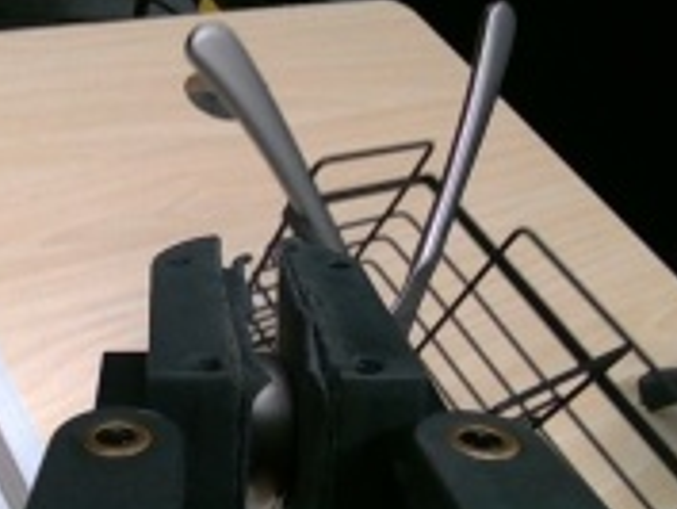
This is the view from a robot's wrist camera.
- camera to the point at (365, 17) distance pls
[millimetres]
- 698 millimetres.
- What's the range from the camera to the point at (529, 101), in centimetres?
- 162.1 centimetres.
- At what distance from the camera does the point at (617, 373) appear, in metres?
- 0.537 metres.
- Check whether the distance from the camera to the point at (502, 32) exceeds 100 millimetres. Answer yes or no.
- Yes.
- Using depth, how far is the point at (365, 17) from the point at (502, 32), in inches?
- 14.7 inches.
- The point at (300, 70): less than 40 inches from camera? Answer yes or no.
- Yes.
